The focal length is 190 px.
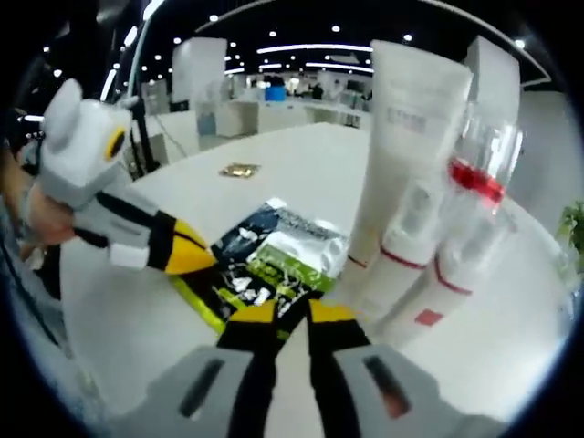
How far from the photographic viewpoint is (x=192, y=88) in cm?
278.5

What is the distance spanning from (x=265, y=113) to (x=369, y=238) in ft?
9.919

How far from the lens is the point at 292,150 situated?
0.472m

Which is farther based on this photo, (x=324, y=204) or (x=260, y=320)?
(x=324, y=204)

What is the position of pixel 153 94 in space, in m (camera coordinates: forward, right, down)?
(2.907, -3.295, -2.898)

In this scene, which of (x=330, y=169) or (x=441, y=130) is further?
(x=330, y=169)

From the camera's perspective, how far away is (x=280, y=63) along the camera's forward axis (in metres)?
4.178

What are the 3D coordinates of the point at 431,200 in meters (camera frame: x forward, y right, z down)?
(0.068, 0.060, -0.007)

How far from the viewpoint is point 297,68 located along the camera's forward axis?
4186 millimetres

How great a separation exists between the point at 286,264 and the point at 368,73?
5.590m

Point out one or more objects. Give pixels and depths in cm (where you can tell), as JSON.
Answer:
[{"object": "tall white tube", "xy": [399, 160], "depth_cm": 8.5}, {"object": "clear-capped bottle", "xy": [481, 156]}]

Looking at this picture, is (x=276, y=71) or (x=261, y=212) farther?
(x=276, y=71)

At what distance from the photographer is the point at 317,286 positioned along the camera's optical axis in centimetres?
15.7

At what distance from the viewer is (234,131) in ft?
10.730

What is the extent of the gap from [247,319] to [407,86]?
0.146 meters

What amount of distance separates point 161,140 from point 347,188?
187.3 centimetres

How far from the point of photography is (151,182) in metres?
0.308

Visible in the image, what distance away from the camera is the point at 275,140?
0.553 metres
